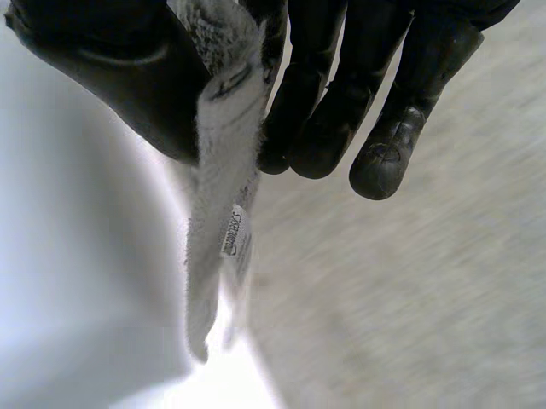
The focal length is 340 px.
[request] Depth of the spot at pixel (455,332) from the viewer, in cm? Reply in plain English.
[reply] I'd say 48.9 cm.
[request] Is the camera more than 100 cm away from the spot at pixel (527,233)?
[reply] No.
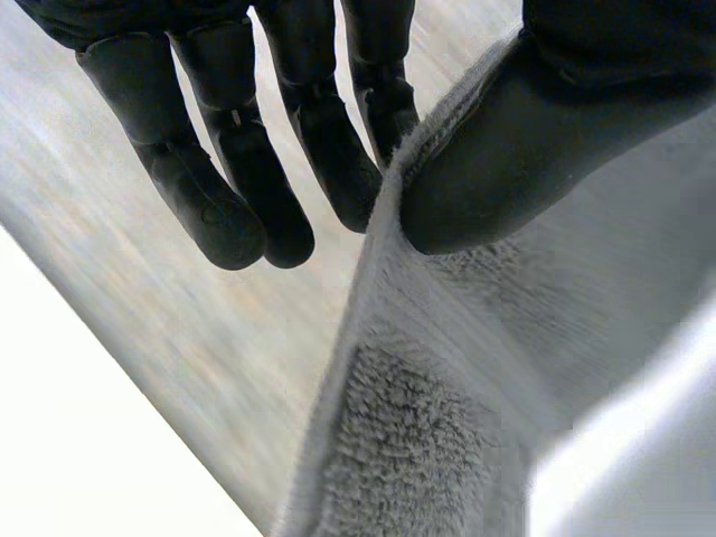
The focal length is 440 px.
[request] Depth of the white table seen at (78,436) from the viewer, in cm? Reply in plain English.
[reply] I'd say 53.1 cm.
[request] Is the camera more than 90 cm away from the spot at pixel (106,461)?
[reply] No.
